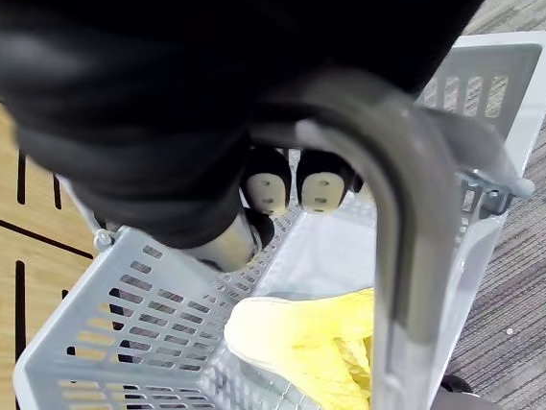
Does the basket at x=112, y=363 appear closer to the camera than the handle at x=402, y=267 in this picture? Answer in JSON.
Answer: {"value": false}
